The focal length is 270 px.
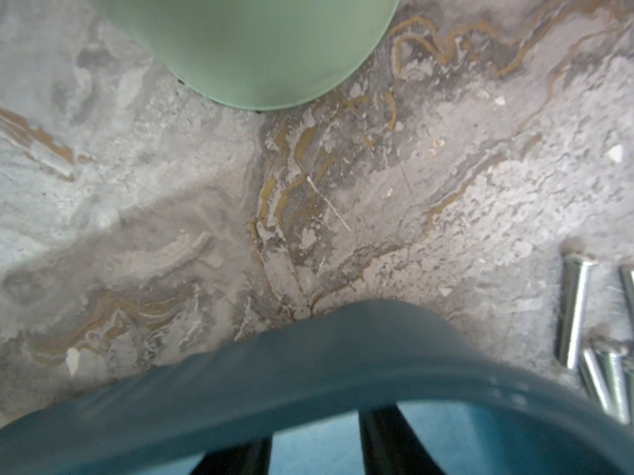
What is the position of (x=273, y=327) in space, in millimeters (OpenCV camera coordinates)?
(-19, 36, 115)

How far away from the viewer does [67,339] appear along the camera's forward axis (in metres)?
0.124

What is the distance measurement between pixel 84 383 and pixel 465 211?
0.183m

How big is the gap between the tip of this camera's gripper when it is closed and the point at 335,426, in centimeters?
3.3

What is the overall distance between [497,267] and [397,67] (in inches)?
3.23

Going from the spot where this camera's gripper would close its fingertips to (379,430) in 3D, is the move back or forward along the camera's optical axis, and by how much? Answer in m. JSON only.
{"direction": "back", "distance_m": 0.028}

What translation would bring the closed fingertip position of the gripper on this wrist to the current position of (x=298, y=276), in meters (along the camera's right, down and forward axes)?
(-0.009, -0.034, 0.016)

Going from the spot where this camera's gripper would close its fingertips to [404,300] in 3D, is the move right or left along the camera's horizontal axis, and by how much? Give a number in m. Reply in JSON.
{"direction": "right", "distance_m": 0.034}

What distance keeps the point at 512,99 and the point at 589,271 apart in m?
0.066

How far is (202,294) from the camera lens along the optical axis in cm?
11.6

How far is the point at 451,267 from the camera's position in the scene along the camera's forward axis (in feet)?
0.349

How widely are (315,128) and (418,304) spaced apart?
78mm

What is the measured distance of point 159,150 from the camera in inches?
4.29

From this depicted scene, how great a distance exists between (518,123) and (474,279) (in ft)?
0.188

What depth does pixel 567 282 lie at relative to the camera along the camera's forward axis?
10.4 cm

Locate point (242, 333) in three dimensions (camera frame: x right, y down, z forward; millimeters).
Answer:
(-32, 39, 117)

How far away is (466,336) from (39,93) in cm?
19.9

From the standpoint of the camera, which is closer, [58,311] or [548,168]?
[548,168]

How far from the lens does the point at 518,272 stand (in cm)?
10.5

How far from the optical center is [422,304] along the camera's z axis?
0.358ft

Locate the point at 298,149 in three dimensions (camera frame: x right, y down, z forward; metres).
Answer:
(-0.007, -0.033, 0.105)

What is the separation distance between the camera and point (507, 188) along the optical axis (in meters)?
0.101

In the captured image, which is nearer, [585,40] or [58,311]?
[585,40]

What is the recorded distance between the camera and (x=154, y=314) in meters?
0.119
